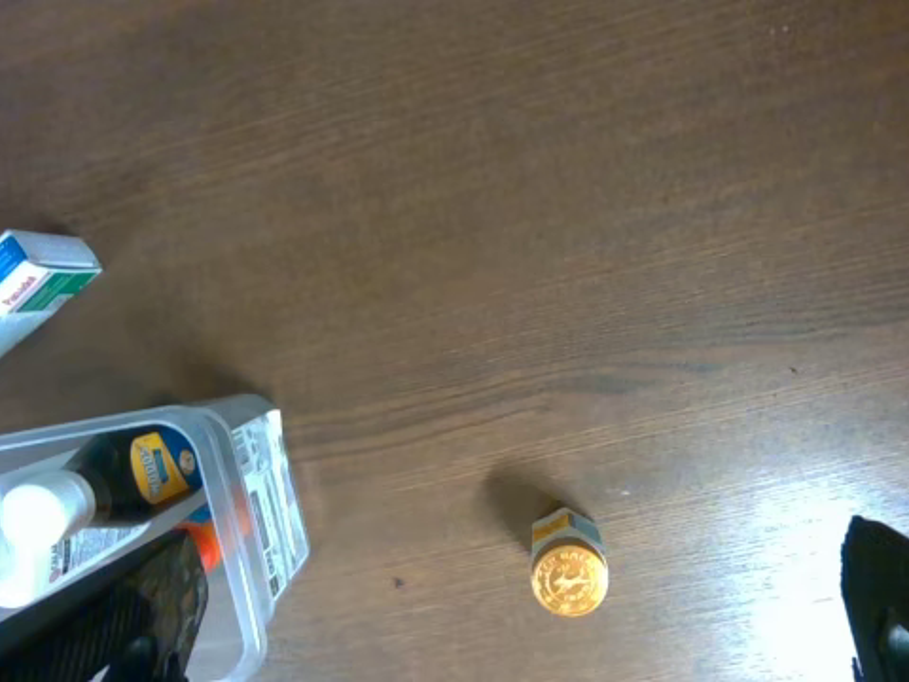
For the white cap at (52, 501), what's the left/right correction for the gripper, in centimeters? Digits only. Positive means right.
-18.9
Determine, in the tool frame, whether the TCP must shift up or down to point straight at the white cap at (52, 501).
down
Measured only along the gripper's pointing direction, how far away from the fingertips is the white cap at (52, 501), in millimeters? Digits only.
131
